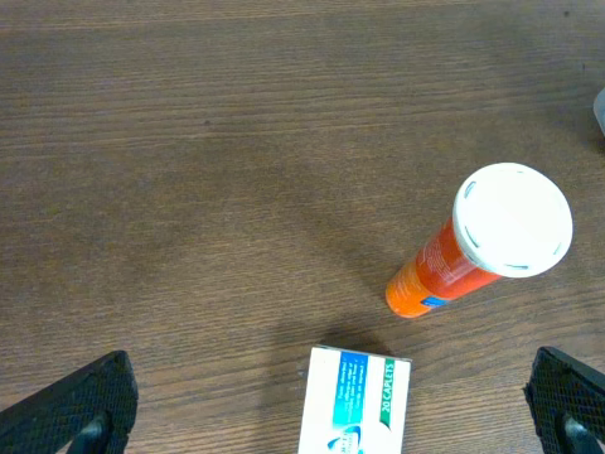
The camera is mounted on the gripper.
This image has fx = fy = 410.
Width of the white cap please. Answer in centimeters.
Answer: Roughly 3.5 centimeters
Which of these is closer to the viewer: the box @ (356, 397) or the white cap?
Answer: The white cap
In three-dimensional space, how far apart are the white cap @ (513, 222) and the box @ (356, 397), in centimeters?
Answer: Roughly 12.5 centimeters
